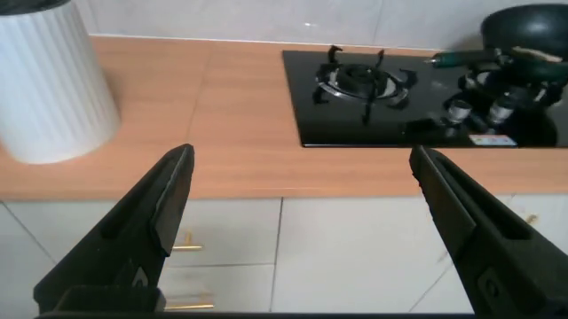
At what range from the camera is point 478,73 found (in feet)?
2.180

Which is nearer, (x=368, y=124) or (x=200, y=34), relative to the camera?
(x=368, y=124)

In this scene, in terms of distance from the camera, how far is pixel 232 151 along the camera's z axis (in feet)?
1.506

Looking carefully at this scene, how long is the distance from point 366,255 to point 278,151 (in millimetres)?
346

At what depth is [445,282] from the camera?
0.768 metres

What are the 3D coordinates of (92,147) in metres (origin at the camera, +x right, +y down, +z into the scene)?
(-0.287, -0.016, 0.439)

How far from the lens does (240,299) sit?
0.735m

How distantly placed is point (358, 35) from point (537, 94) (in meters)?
0.476

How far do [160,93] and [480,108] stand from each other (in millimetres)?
668

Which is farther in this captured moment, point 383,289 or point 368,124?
point 383,289

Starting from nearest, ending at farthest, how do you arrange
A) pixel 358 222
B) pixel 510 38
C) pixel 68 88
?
pixel 68 88, pixel 358 222, pixel 510 38

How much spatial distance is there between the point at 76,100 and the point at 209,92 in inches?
9.36

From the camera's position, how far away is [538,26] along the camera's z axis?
745mm

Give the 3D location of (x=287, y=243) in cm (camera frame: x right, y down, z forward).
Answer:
(0.9, 16.7, 56.9)

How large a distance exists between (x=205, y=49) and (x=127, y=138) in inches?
15.12

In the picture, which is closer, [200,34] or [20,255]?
[20,255]

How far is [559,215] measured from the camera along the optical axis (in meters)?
0.534

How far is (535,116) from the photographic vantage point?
61.0cm

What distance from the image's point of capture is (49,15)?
344 mm

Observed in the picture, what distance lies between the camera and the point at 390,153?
490 millimetres

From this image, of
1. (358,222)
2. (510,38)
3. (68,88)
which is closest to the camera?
(68,88)

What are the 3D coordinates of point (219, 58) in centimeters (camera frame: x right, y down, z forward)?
(-15.4, -24.7, 71.4)

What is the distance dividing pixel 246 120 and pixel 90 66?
245 millimetres
